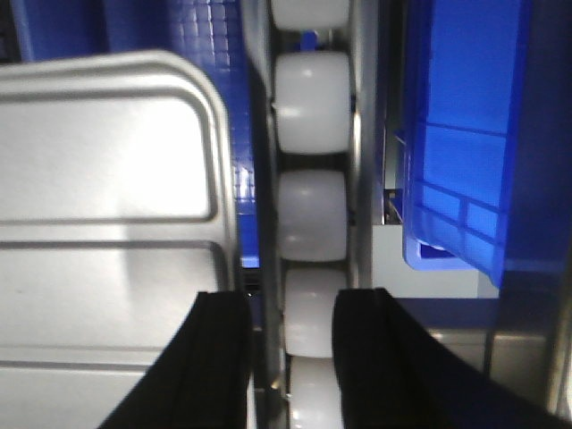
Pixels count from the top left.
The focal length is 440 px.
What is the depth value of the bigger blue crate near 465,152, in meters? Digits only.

0.407

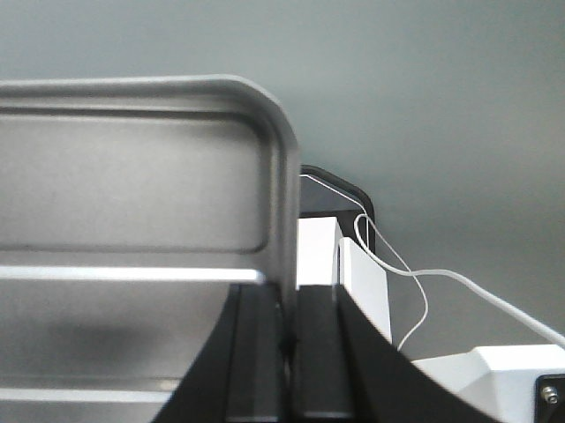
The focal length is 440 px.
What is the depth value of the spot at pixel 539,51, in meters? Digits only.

0.955

